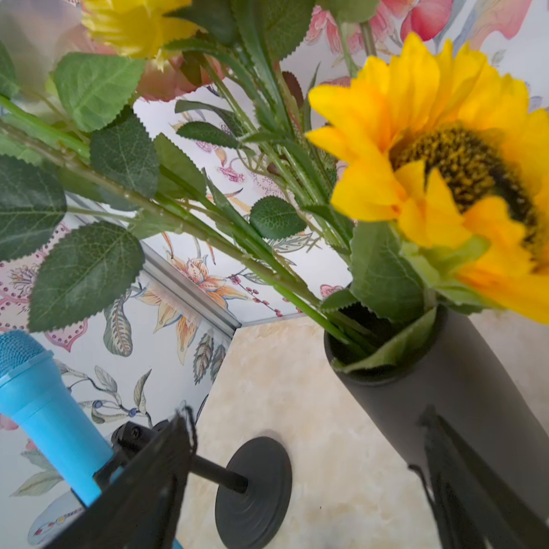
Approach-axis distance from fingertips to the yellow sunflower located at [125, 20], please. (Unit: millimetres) 51mm
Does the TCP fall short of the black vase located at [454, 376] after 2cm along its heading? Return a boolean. True
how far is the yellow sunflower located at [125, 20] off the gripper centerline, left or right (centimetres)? Left 5.5cm
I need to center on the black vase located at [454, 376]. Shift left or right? Right
